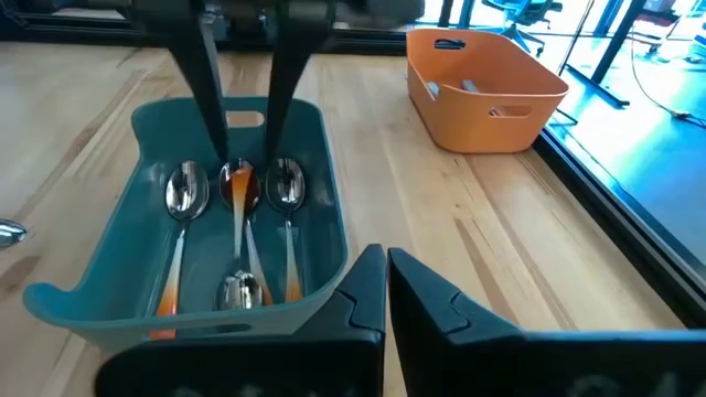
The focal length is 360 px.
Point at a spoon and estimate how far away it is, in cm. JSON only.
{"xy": [188, 183], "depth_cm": 29.5}
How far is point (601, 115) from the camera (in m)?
2.469
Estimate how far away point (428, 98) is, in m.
0.407
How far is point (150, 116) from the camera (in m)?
0.276
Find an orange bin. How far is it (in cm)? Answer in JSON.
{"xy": [487, 117], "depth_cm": 36.3}
